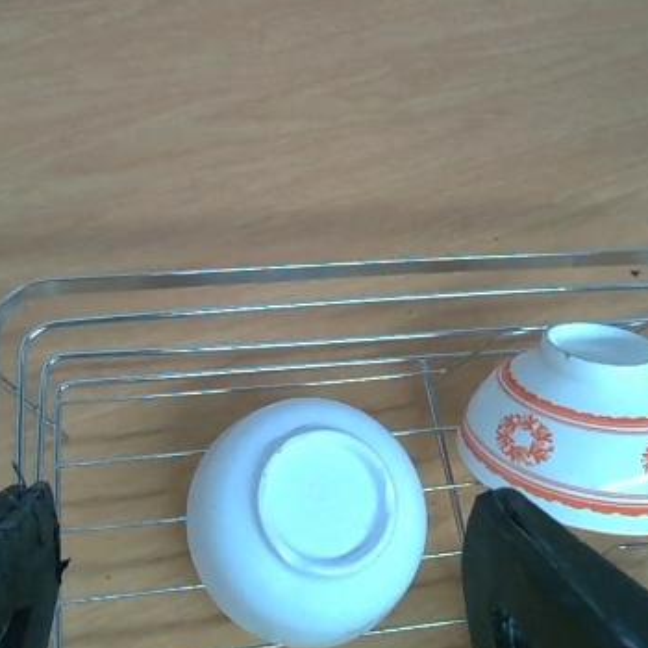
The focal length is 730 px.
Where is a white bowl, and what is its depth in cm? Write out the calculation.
Location: (304, 498)
Edge pixels: (220, 436), (391, 608)
Size in the image = √((391 - 220)² + (608 - 436)²) = 243 px
Physical size ≈ 10.1 cm
Distance = focal length × physical size / size in the image = 730 × 10.1 / 243 = 30.3 cm
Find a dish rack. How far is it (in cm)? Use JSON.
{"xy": [115, 373], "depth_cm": 39.4}
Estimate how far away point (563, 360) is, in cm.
31.2
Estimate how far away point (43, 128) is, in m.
0.46
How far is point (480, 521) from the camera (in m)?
0.09
